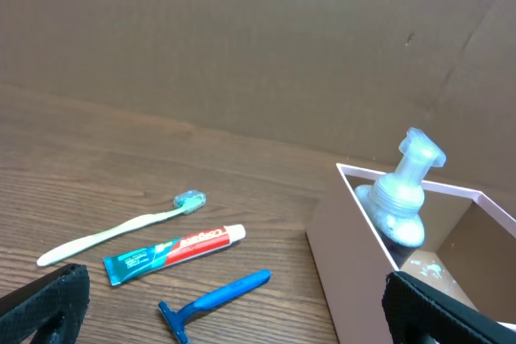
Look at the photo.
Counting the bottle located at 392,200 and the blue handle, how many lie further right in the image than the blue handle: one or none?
one
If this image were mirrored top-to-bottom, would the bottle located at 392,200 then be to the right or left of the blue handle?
right
